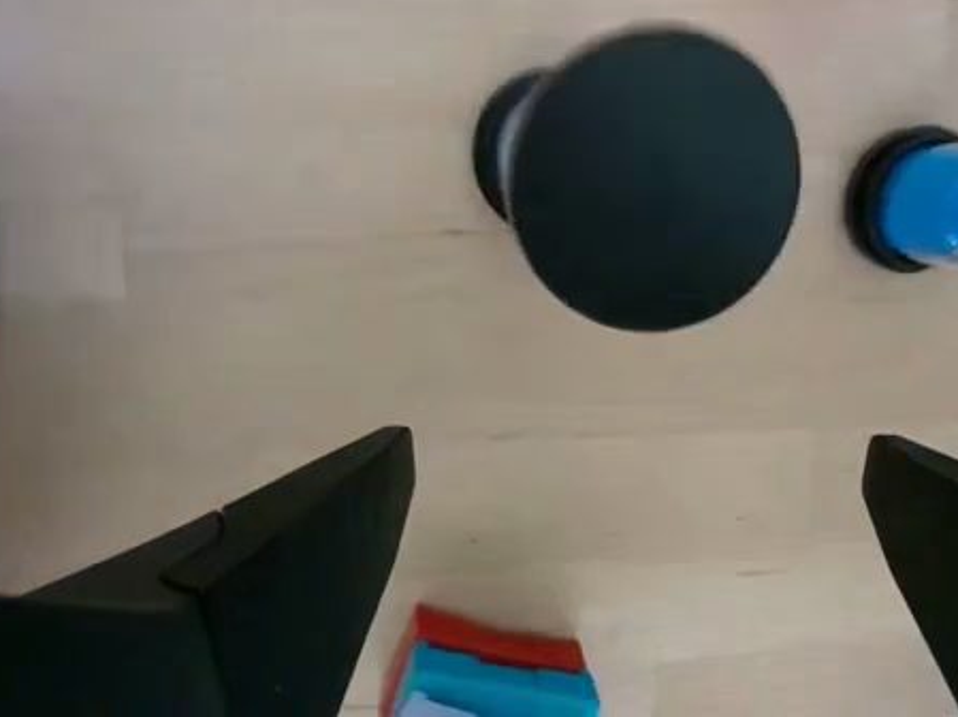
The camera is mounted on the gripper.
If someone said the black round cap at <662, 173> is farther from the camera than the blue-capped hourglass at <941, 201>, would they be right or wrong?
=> Wrong
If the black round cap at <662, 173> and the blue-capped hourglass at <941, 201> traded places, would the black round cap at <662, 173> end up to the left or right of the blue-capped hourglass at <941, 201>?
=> Right
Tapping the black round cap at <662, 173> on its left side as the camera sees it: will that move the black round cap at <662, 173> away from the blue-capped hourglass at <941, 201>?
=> No
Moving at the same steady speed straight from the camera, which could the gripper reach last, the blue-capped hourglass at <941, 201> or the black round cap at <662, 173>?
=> The blue-capped hourglass
